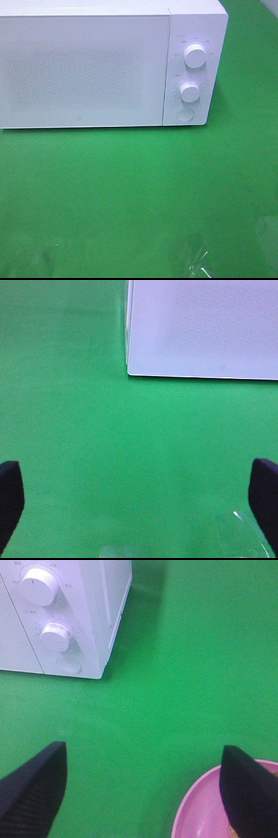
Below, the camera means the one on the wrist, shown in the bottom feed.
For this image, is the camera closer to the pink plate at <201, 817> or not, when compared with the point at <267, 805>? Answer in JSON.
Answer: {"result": false}
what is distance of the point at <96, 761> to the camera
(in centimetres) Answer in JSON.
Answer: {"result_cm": 39.1}
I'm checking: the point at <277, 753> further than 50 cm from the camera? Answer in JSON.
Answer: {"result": false}
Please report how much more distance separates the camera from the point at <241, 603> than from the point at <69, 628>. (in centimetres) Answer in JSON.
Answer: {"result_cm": 18.3}
